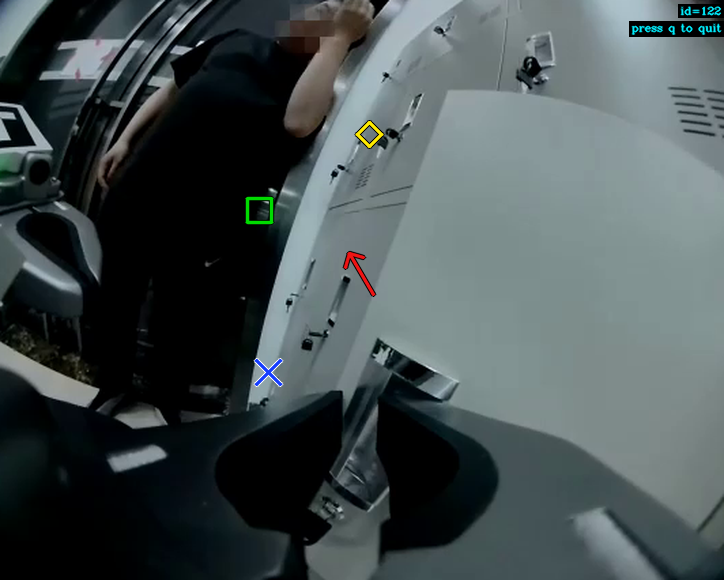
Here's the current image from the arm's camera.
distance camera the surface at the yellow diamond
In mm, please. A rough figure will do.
Depth: 551 mm.

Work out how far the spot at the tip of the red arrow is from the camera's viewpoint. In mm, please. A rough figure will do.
Estimated at 428 mm.

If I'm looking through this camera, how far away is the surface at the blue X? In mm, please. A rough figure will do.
Somewhere near 730 mm.

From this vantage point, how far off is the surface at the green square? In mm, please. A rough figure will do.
About 626 mm from the camera.

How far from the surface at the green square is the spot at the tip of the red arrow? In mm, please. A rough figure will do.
It's about 418 mm.

